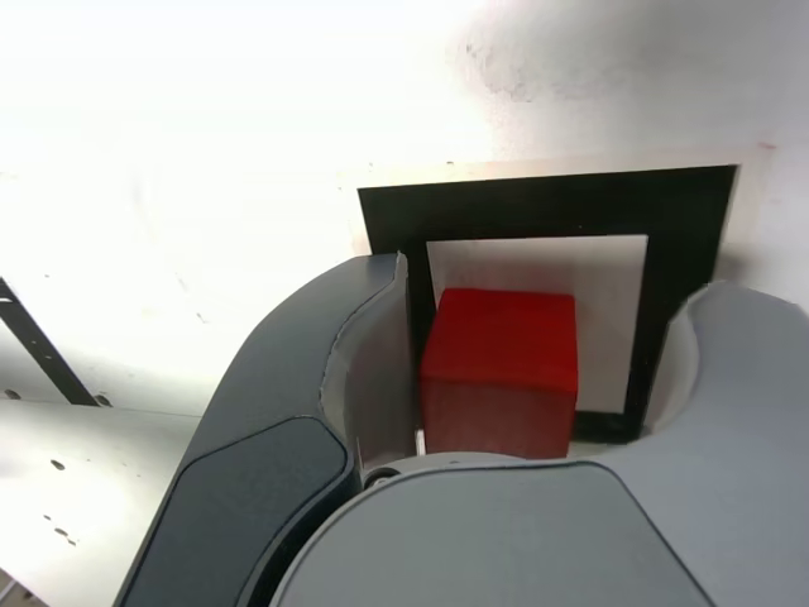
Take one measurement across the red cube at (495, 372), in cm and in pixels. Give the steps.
Actual span: about 3.8 cm
Endpoints: (420, 368), (576, 378)
Span in the image = sqrt((576 - 420)^2 + (378 - 368)^2) = 156 px
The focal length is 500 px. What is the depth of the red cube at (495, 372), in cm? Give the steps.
Distance from the camera = focal length * actual span / span in the image = 500 * 3.8 / 156 = 12.2 cm
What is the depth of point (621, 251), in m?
0.136
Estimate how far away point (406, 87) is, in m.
0.124
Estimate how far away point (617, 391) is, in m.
0.167
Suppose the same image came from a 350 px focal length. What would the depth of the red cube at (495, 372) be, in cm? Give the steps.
Distance from the camera = focal length * actual span / span in the image = 350 * 3.8 / 156 = 8.5 cm
